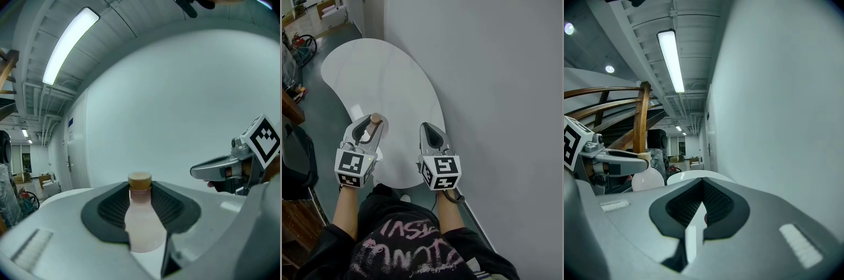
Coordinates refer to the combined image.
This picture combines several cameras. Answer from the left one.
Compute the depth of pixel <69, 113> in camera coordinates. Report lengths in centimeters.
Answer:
Roughly 130.3 centimeters
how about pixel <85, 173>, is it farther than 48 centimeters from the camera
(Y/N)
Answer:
Y
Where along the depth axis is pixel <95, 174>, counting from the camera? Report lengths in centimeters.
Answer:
Roughly 80.9 centimeters
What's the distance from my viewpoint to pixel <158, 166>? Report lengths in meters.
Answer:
Roughly 0.500 meters
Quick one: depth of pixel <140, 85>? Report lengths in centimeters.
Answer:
Roughly 57.1 centimeters
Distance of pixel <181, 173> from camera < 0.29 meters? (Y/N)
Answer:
N
